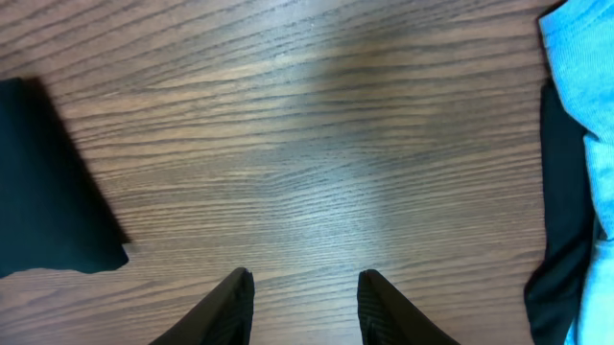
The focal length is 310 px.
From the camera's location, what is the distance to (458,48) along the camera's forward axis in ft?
0.55

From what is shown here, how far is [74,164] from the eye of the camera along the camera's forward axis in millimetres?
228

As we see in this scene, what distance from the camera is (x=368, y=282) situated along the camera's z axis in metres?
0.08

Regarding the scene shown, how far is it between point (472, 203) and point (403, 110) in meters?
0.08

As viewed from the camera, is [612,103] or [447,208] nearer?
[612,103]

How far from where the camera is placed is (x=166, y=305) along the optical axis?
296mm

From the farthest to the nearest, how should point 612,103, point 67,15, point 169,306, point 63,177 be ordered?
point 169,306 → point 63,177 → point 67,15 → point 612,103

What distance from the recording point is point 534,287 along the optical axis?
230 millimetres

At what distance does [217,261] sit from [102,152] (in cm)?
12.1

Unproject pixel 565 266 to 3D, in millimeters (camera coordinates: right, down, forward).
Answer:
(182, 67, 215)

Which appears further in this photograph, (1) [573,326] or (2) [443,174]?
(1) [573,326]

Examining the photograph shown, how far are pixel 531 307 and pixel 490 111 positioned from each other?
166 mm

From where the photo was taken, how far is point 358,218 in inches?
8.85

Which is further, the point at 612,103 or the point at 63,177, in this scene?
the point at 63,177

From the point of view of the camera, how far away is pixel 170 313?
301 mm

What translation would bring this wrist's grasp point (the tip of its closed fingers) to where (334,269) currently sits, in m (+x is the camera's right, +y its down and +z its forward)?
(0.024, 0.045, 0.156)

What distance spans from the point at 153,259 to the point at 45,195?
0.304 feet

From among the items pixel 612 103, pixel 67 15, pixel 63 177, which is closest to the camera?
pixel 612 103

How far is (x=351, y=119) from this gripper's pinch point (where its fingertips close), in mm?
121

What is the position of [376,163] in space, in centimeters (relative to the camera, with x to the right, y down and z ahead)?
(4.7, -0.5, 20.3)

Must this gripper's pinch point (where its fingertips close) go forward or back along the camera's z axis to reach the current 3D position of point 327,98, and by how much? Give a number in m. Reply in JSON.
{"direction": "forward", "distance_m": 0.092}

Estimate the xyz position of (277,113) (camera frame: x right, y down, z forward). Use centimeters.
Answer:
(-1.7, -3.6, 19.5)

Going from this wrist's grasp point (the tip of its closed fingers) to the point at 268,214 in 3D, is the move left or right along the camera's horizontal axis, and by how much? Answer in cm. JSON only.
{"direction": "left", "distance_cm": 2.7}

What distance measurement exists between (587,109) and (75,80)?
29.9cm

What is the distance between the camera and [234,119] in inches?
7.85

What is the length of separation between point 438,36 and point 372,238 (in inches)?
5.52

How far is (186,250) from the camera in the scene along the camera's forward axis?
0.26 m
